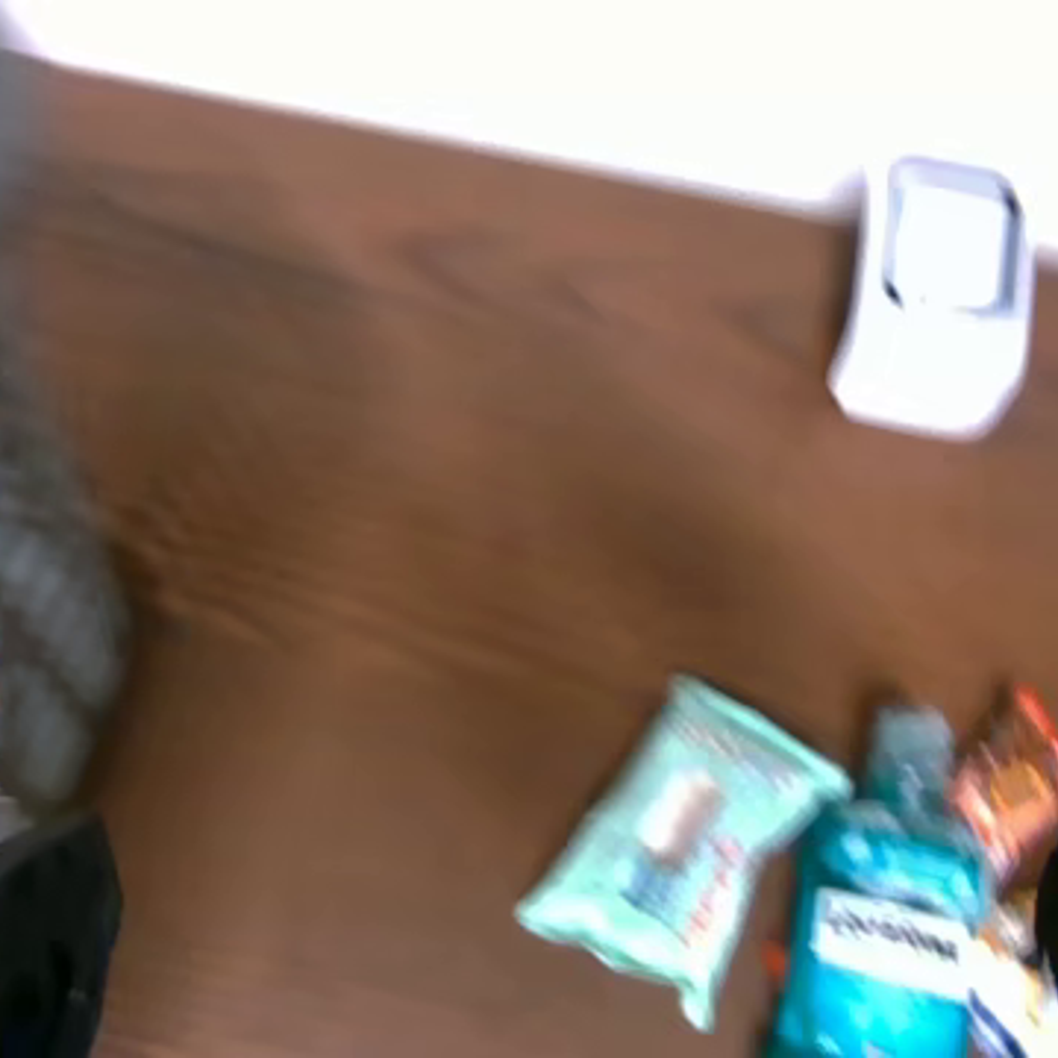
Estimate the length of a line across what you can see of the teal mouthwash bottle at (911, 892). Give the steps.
Real span ≈ 7.1 cm
Edges: (800, 874), (988, 905)
Span in pixels = √((988 − 800)² + (905 − 874)²) = 191 px
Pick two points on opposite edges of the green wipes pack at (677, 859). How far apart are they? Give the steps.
Real span ≈ 11.7 cm
Edges: (614, 966), (761, 719)
Span in pixels = √((761 − 614)² + (966 − 719)²) = 287 px
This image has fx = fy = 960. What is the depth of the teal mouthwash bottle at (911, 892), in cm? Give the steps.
Distance = focal length × real span ÷ span in pixels = 960 × 7.1 ÷ 191 = 35.7 cm
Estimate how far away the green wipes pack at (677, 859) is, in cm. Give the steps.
Distance = focal length × real span ÷ span in pixels = 960 × 11.7 ÷ 287 = 39.1 cm
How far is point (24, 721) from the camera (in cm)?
31.9
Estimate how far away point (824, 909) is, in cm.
36.9
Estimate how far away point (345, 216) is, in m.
0.564
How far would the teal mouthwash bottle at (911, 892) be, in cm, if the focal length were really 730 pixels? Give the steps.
Distance = focal length × real span ÷ span in pixels = 730 × 7.1 ÷ 191 = 27.1 cm
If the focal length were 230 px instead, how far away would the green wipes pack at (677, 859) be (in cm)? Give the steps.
Distance = focal length × real span ÷ span in pixels = 230 × 11.7 ÷ 287 = 9.4 cm
